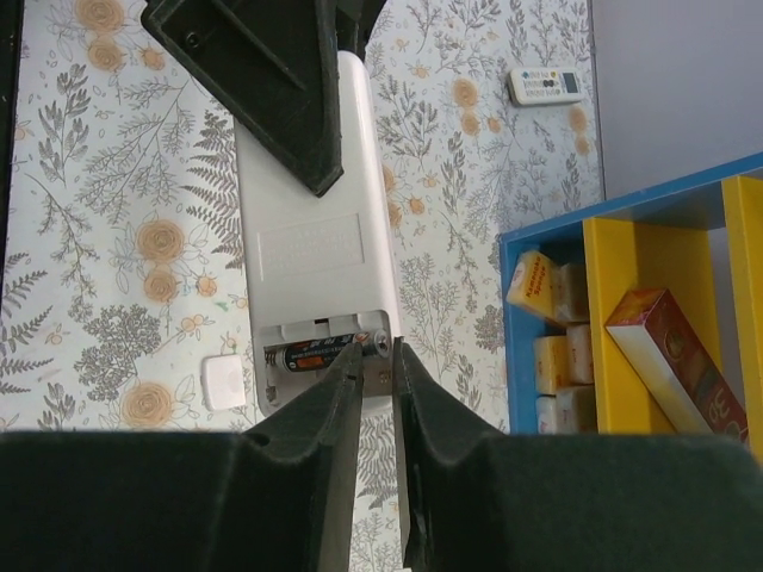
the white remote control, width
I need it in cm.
5.1
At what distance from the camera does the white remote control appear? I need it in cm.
62.7
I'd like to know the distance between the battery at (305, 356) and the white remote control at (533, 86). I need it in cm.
59.9
